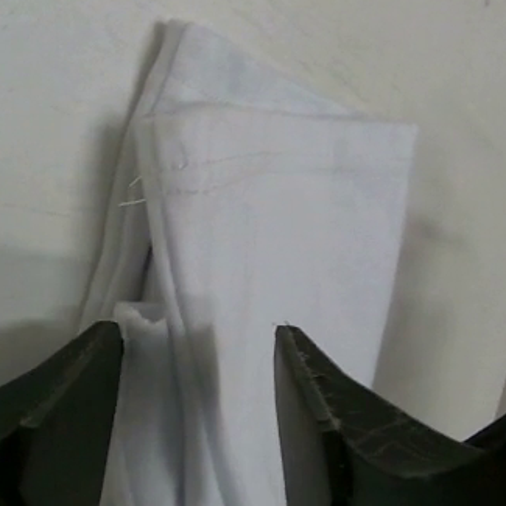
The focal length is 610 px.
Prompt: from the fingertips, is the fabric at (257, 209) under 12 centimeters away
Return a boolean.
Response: true

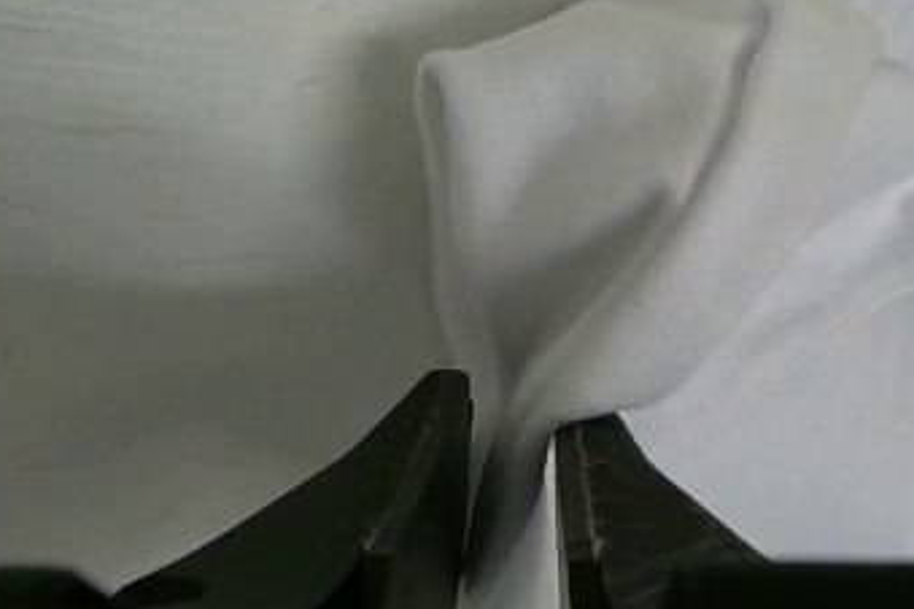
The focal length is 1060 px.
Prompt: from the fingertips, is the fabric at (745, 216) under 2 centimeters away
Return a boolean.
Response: false

